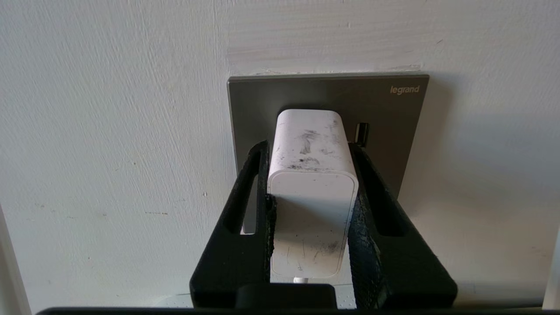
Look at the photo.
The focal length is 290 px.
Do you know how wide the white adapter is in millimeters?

29 mm

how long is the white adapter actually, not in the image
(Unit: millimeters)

71 mm

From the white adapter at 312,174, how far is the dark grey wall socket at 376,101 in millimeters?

57 mm

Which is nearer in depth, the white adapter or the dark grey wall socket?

the white adapter

